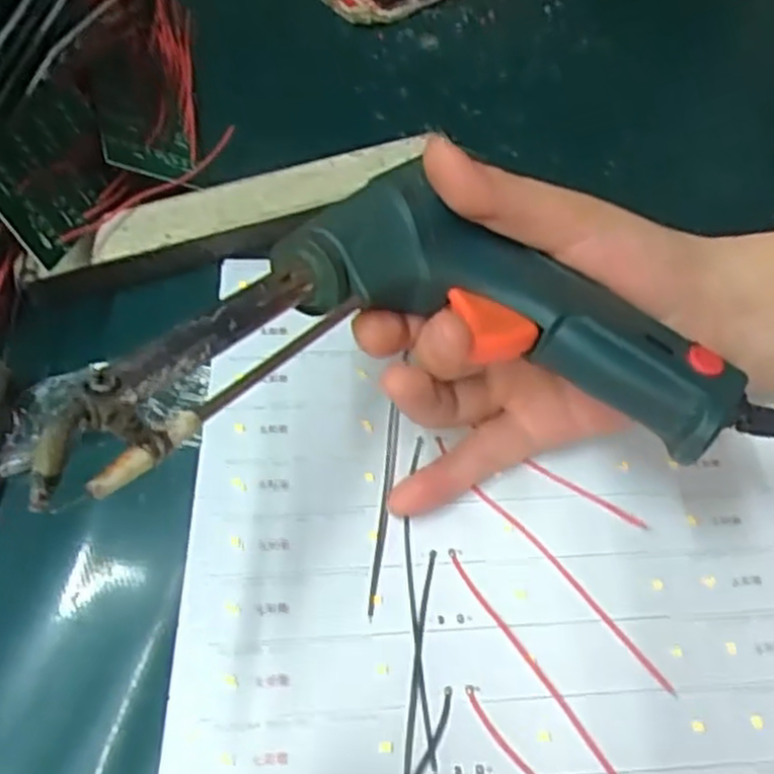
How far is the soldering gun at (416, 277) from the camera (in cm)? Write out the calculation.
Endpoints: (35, 439), (746, 389)
Actual size ≈ 22.2 cm
Apparent size = √((746 - 35)² + (439 - 389)²) = 713 px
Focal length ≈ 790 px
Distance from the camera = focal length · actual size / apparent size = 790 · 22.2 / 713 = 24.6 cm
